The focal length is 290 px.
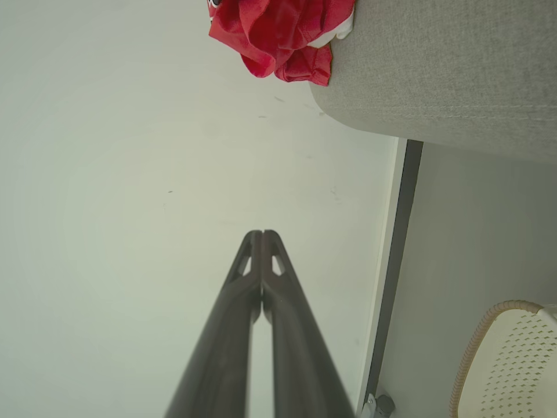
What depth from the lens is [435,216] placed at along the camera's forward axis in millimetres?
660

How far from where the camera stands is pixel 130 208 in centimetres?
63.5

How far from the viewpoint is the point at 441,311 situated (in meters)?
0.641

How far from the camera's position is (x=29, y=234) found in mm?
611

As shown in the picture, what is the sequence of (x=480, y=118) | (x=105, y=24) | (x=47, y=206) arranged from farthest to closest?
(x=47, y=206) → (x=105, y=24) → (x=480, y=118)

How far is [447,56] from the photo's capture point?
0.171 meters

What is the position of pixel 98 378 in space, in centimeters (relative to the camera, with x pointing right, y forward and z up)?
(-54.5, 78.1, -50.9)

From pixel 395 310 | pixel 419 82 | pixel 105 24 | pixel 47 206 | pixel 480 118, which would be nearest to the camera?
pixel 480 118

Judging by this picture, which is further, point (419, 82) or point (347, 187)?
point (347, 187)

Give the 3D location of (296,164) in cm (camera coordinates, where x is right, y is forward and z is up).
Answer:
(4.1, 65.7, 10.2)

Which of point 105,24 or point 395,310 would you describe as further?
point 395,310

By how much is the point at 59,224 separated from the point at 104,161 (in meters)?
0.189

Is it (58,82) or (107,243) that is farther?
(107,243)

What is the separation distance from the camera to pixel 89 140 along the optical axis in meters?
0.573

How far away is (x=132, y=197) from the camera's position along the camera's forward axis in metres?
0.628

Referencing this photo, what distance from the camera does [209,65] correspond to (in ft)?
1.849

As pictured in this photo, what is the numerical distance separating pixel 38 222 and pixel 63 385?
540 mm

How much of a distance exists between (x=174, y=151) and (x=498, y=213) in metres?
0.641

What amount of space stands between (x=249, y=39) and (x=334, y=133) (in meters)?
0.435

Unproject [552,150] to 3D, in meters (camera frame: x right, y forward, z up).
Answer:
(0.155, 0.157, 0.033)

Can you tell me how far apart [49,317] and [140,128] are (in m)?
0.560

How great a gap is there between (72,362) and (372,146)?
1006mm

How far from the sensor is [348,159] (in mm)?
670
